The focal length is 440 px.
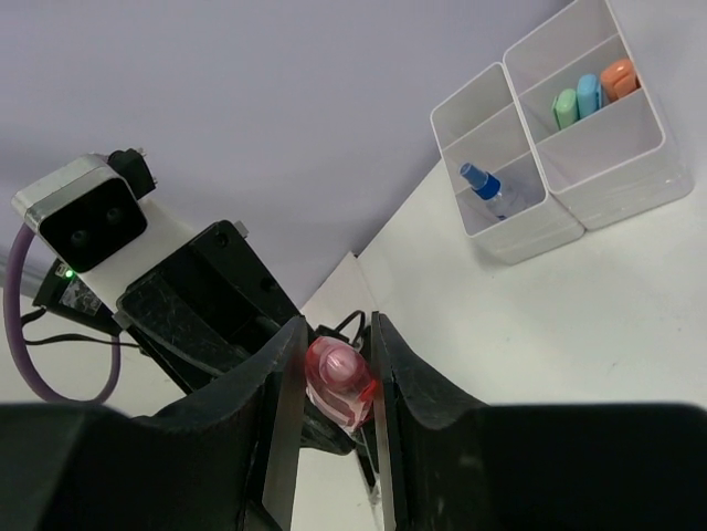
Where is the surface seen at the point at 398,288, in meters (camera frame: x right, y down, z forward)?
(0.061, 0.027, 0.625)

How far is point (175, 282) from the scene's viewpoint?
20.8 centimetres

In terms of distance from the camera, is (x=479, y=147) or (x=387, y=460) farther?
(x=479, y=147)

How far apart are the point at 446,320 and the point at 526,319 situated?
0.106 m

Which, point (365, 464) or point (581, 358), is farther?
point (365, 464)

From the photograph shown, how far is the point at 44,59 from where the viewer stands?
513 millimetres

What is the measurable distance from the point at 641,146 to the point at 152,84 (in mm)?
562

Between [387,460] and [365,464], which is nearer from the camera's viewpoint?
[387,460]

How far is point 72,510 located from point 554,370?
417mm

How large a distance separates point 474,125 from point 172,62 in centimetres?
38.7

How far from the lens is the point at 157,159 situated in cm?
61.8

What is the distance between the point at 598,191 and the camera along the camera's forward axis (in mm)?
375

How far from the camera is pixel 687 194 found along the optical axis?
0.366 meters

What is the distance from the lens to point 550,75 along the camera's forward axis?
395 millimetres

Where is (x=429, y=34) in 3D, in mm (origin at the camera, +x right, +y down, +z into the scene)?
(104, -330, 611)

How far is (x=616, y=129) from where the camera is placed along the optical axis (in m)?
0.373

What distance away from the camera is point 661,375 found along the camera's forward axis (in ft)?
1.062

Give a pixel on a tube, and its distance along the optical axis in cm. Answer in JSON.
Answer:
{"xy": [486, 188], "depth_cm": 40.8}
